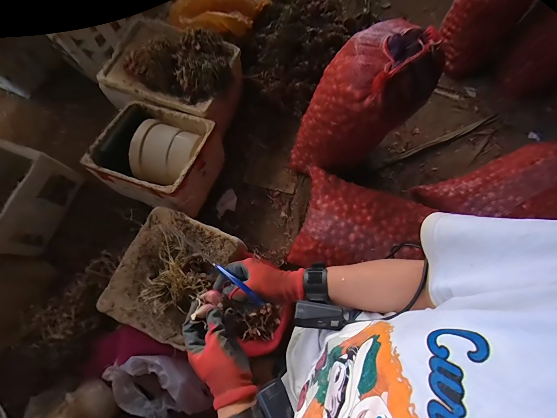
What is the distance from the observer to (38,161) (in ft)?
4.011

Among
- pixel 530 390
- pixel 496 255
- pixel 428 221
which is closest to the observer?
pixel 530 390

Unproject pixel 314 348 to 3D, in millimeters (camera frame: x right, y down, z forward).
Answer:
(59, 227, 424)

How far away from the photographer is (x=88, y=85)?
5.699ft

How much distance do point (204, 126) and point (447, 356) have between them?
130.7 cm

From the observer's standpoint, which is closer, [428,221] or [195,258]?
[428,221]

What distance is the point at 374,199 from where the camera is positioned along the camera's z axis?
4.224ft

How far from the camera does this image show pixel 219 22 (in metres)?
1.538

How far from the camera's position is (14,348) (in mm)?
1140

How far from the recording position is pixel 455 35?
1.920 m

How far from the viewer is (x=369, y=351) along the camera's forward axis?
0.841ft

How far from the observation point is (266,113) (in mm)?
1637

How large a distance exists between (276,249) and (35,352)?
112.3 cm

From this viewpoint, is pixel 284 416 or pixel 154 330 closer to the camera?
pixel 284 416

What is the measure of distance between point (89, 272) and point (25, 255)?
37.4cm

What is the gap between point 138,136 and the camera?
116.2 centimetres

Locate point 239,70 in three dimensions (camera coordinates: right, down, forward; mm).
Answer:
(-225, -804, 1508)

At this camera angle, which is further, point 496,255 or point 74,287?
point 74,287

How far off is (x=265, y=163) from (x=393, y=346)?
146.4 centimetres

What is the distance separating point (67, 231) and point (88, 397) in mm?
834

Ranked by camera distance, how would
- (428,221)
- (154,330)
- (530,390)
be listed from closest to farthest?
(530,390) < (428,221) < (154,330)

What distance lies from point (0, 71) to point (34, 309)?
146.1cm

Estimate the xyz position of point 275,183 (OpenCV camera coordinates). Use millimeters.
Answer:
(-21, -158, 1595)
